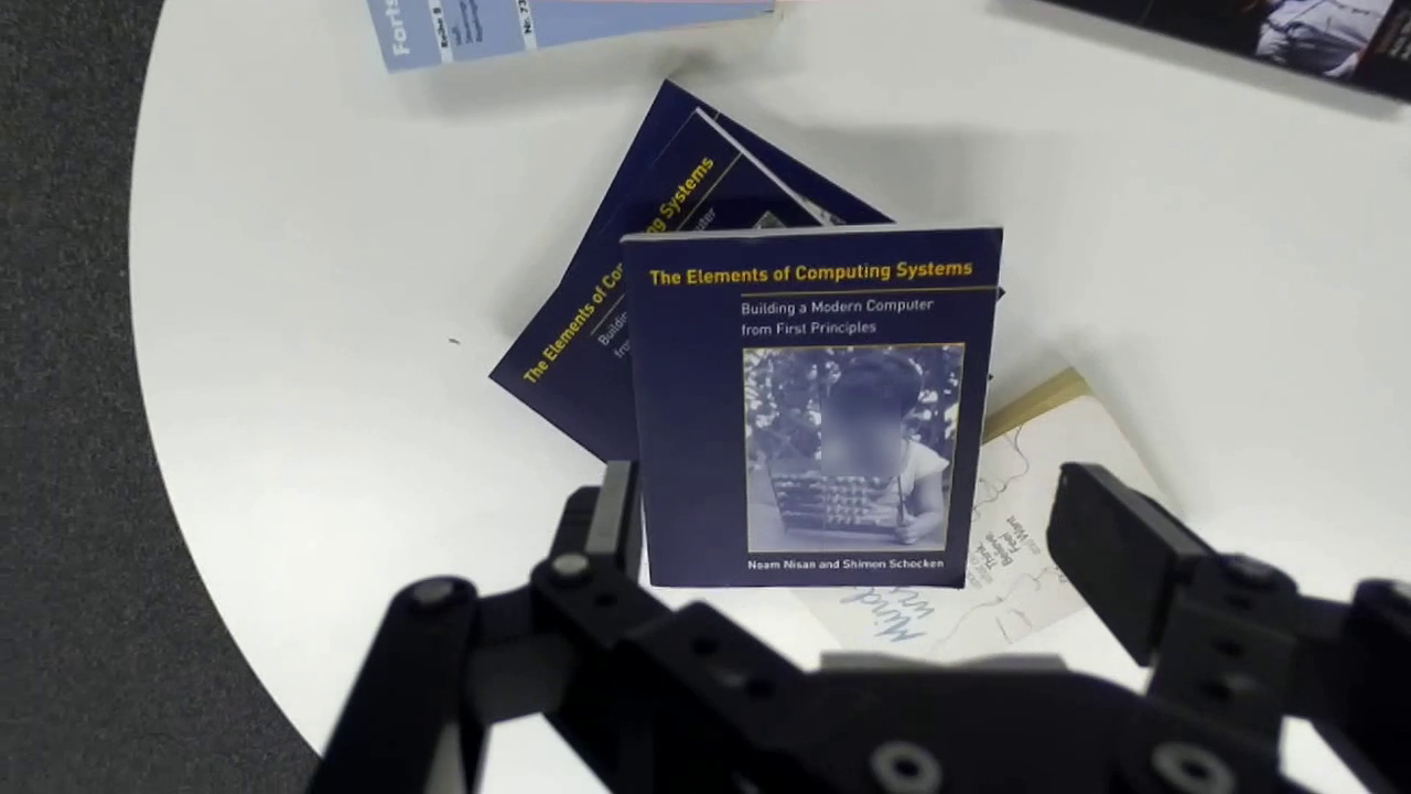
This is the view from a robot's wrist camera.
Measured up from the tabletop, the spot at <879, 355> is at 5 centimetres.
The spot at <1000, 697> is 39 centimetres above the tabletop.
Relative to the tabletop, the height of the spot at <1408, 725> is 38 centimetres.
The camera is 46 centimetres above the tabletop.
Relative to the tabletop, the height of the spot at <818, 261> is 5 centimetres.
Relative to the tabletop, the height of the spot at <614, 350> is 4 centimetres.
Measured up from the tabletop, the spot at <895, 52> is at 0 centimetres.
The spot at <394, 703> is 39 centimetres above the tabletop.
